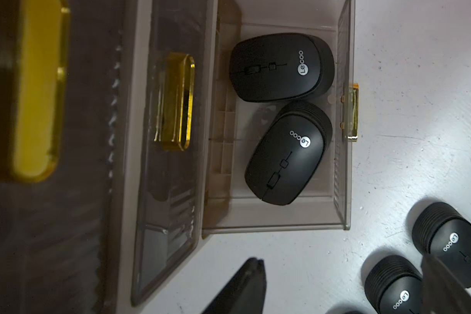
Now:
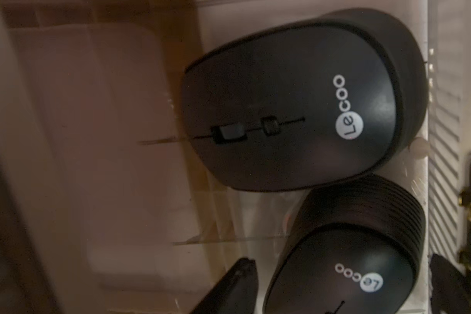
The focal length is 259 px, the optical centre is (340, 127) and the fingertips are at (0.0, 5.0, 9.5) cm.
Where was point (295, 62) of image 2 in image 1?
[285, 43]
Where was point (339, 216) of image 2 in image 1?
[294, 112]
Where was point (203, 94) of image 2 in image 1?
[243, 54]
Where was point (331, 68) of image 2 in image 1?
[298, 48]
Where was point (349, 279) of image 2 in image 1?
[295, 139]
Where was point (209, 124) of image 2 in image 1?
[244, 66]
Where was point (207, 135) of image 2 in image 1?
[241, 71]
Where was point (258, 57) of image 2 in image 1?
[267, 41]
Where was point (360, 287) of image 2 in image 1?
[300, 144]
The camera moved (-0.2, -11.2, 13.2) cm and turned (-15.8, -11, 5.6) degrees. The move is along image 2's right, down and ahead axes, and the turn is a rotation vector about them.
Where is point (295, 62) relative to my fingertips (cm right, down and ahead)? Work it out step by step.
In image 1: (285, 43)
Lens distortion: small, but non-square pixels can throw off triangulation
Depth ≈ 8.5 cm
Right of the camera = (x - centre x) * depth / focal length = (295 - 340) * 8.5 / 259 = -1.5 cm
Down from the camera = (y - centre y) * depth / focal length = (62 - 127) * 8.5 / 259 = -2.1 cm
Offset = (right, down, depth) - fingertips = (-1.5, -2.1, 8.5) - (0.0, 5.0, 9.5) = (-1.5, -7.1, -1.0) cm
If I closed now, would that point be between the fingertips? no
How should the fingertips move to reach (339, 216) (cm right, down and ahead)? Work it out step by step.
In image 1: (294, 112)
Lens distortion: small
With the camera's turn undone = (294, 112) rotated by (15.8, 11, -5.6) degrees = (338, 40)
Shift in y = 40 - 216 = -176 px
Pixels from centre = 40 - 127 = -87 px
Depth = (focal length * move down - pixels from centre * move ahead) / shift = (259 * (-11.2) - (-87) * 13.2) / (-176) = (-2900.8 - (-1148.4)) / (-176) = -1752.4 / (-176) = 10.0 cm
Right of the camera ≈ 0.0 cm
Down from the camera ≈ 3.2 cm
Offset = (right, down, depth) - fingertips = (0.0, 3.2, 10.0) - (0.0, 5.0, 9.5) = (0.0, -1.8, 0.5) cm
If I closed now, would that point be between the fingertips? maybe
